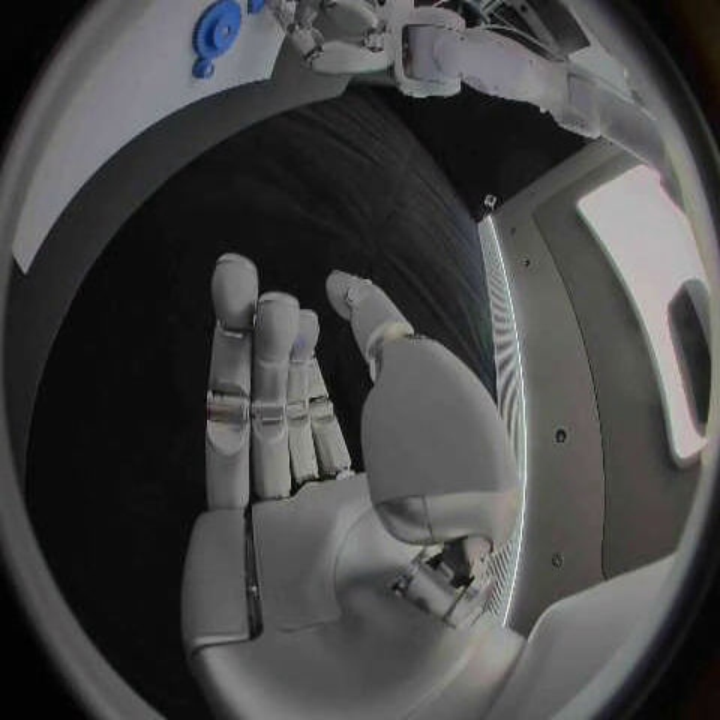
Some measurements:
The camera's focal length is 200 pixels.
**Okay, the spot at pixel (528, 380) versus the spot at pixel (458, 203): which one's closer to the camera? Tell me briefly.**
The spot at pixel (528, 380).

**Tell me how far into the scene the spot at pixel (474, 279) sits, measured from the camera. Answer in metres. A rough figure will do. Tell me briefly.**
That's 1.7 m.

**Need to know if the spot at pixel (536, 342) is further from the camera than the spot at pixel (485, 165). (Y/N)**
N

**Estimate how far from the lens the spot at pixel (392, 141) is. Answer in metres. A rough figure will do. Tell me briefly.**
Maybe 1.4 m.

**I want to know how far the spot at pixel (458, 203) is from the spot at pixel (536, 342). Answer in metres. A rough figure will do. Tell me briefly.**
Just about 1.6 m.

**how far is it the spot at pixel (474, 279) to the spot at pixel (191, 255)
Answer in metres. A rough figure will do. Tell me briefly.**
Straight line: 2.1 m.

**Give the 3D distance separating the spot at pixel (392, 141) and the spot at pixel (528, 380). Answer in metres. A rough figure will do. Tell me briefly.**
Estimated: 2.0 m.

